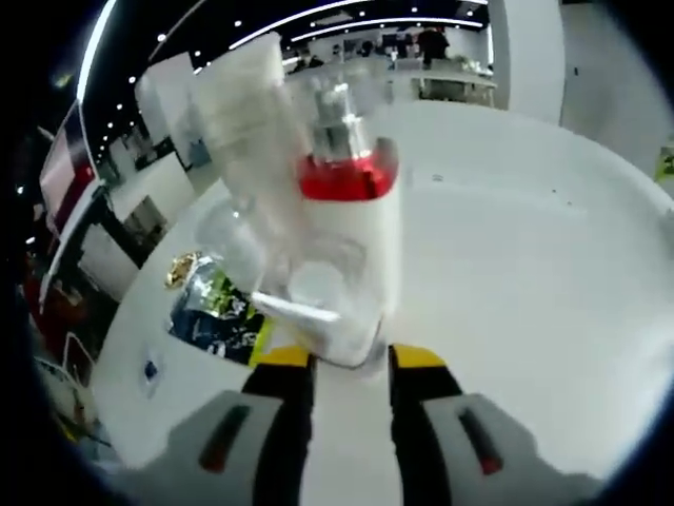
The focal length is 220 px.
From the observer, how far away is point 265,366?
0.08 m

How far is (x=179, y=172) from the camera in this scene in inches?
55.93

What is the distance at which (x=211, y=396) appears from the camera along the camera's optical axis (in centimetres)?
13.4

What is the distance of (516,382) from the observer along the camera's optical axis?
106 millimetres

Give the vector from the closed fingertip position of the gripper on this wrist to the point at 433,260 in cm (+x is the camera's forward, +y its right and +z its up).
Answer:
(6.7, 6.5, 4.3)

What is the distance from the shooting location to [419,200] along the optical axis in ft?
0.84

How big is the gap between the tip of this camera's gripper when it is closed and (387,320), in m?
0.04

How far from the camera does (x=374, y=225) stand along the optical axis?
0.09 m

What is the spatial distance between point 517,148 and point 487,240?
320mm

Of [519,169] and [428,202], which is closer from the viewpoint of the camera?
[428,202]

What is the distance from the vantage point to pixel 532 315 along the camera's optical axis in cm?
13.5

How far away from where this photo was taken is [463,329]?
147mm

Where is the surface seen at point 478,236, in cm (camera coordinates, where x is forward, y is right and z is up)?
(20.3, 13.3, 1.1)

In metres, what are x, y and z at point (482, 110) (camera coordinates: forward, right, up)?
(0.529, 0.437, 0.454)

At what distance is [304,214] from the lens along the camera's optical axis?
9.3 cm

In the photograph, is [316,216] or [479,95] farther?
[479,95]

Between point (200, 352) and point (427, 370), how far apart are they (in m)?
0.21

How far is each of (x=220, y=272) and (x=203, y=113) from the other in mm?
206

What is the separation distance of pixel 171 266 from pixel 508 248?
0.46m

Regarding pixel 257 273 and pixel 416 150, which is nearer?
pixel 257 273

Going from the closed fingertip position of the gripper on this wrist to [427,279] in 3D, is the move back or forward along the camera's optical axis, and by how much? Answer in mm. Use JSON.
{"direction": "forward", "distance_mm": 55}

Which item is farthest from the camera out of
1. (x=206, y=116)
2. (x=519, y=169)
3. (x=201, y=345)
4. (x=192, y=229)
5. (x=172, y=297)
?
(x=192, y=229)

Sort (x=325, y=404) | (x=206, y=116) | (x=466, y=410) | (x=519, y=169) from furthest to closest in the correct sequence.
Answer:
(x=519, y=169)
(x=325, y=404)
(x=206, y=116)
(x=466, y=410)

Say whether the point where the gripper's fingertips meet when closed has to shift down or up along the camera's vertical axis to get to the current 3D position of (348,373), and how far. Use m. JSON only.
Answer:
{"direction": "down", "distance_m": 0.037}

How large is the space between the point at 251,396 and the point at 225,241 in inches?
2.54

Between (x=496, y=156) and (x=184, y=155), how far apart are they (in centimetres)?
483.7

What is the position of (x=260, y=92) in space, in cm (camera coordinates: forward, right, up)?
(6.5, -3.5, 6.0)
